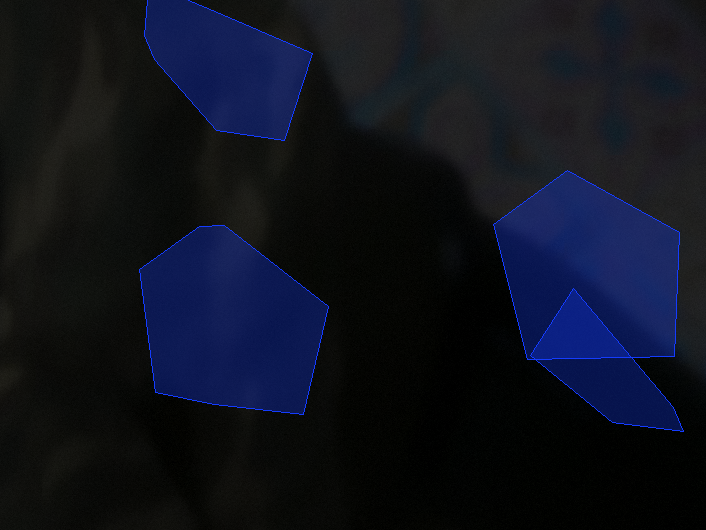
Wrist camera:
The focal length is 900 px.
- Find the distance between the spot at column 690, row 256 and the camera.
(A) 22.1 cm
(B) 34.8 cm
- B
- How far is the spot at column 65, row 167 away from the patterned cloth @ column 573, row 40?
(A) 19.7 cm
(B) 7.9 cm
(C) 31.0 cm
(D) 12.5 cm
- A
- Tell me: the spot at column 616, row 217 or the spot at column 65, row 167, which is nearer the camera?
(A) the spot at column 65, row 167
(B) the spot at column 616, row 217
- A
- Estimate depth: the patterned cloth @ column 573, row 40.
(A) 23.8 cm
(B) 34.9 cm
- B
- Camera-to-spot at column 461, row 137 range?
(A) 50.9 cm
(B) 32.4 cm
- B
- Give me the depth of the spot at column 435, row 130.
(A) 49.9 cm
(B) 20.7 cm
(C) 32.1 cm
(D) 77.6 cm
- C
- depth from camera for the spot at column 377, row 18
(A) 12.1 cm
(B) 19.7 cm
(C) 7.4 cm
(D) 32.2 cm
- D
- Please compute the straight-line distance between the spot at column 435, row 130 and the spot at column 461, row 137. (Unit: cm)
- 0.9 cm
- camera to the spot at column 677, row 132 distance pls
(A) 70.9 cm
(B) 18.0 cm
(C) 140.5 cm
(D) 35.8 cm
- D
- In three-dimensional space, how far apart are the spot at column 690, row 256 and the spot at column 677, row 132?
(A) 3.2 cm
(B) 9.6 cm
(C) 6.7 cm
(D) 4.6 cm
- D
